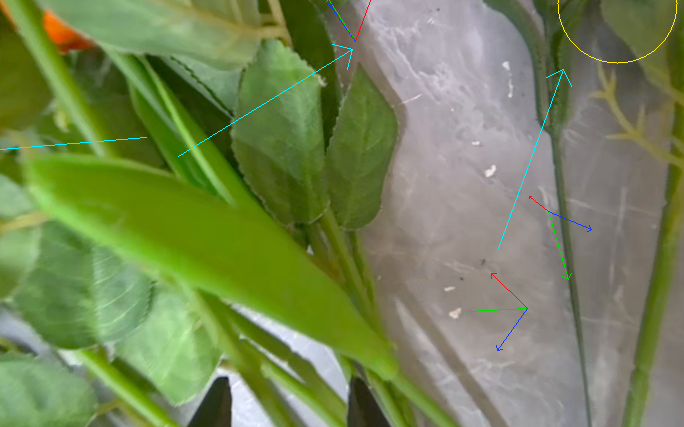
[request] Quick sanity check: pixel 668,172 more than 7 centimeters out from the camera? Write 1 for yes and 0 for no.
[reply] 1
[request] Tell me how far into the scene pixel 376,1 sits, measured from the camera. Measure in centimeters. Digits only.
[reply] 13.3
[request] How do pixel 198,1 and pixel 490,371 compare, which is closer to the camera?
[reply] pixel 198,1
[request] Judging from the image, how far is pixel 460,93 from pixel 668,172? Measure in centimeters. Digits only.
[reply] 8.0
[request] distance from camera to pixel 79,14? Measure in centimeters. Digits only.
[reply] 6.7
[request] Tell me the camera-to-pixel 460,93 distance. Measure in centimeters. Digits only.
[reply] 14.2
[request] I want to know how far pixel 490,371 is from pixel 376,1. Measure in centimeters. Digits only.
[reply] 13.9
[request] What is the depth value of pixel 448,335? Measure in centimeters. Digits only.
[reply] 16.0
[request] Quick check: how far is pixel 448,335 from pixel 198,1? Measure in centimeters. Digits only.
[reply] 14.1
